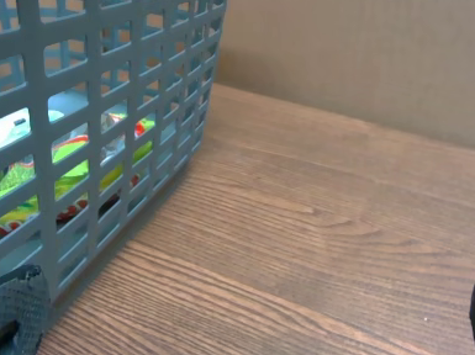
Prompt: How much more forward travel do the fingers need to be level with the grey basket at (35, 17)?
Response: About 11.3 centimeters.

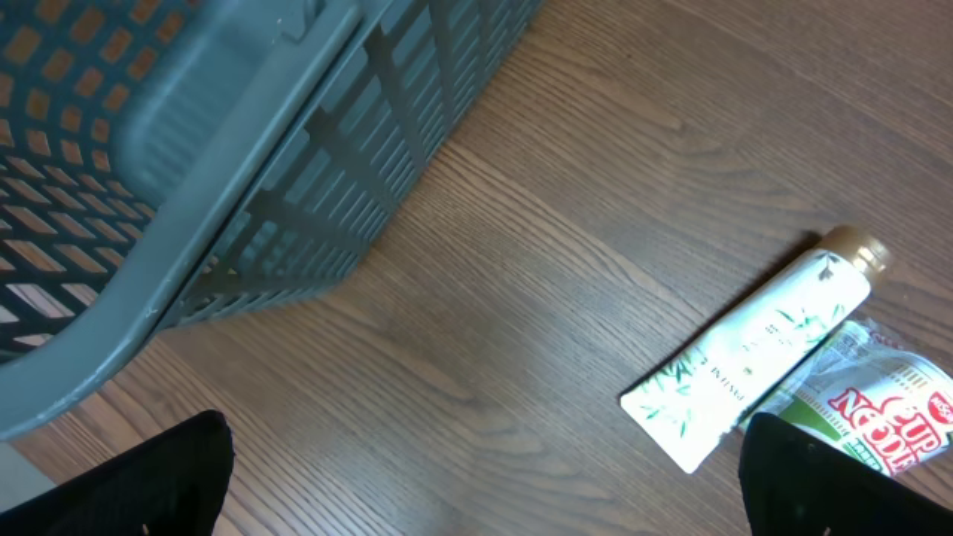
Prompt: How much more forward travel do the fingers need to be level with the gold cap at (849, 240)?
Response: About 25.2 centimeters.

